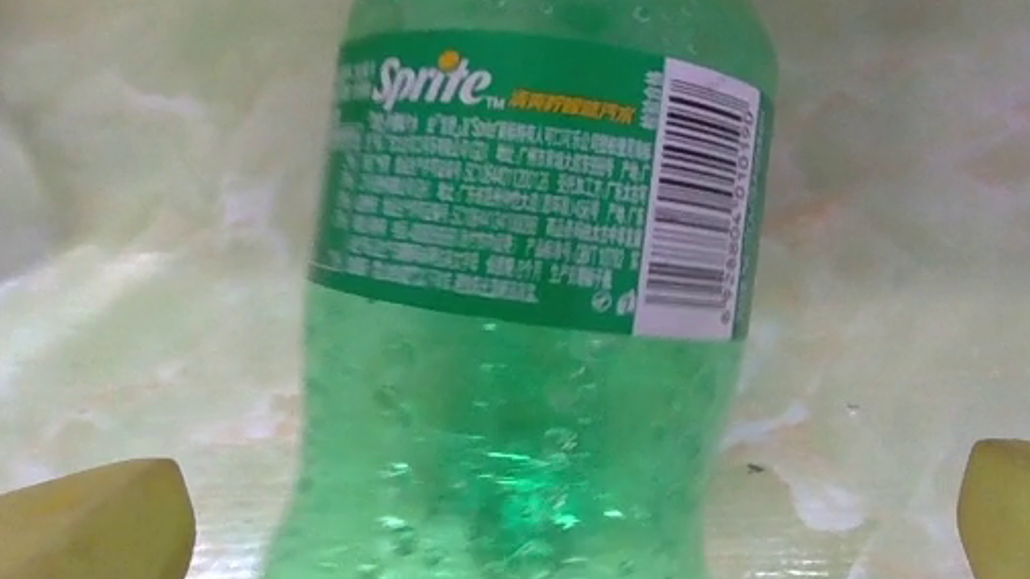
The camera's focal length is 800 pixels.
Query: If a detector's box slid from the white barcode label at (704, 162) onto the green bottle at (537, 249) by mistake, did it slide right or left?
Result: left
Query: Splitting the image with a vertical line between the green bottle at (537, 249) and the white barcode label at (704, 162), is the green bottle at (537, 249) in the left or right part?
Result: left
